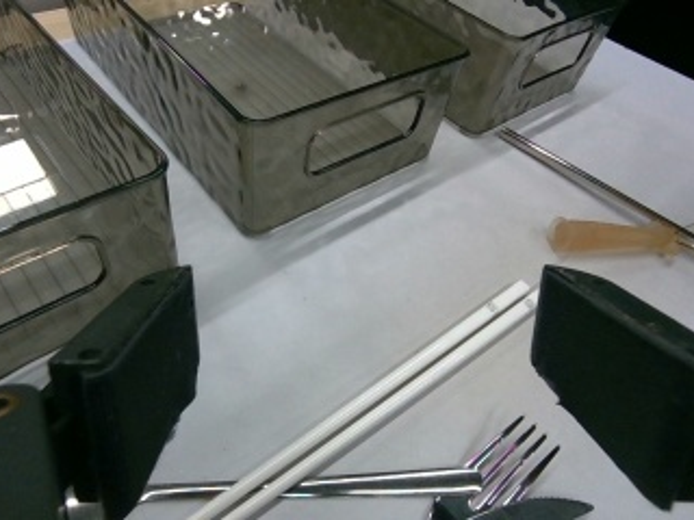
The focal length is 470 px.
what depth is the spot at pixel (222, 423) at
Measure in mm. 193
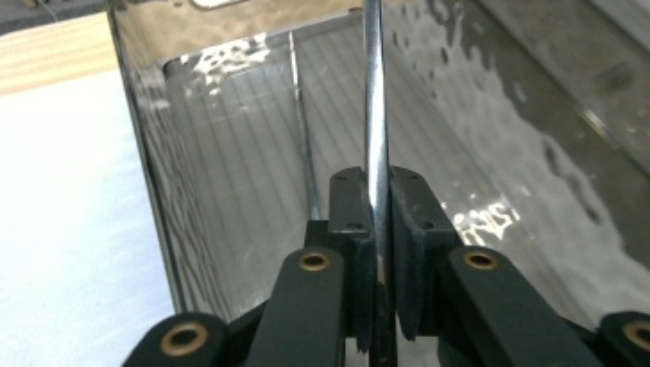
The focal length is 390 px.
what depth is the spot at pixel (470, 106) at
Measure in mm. 203
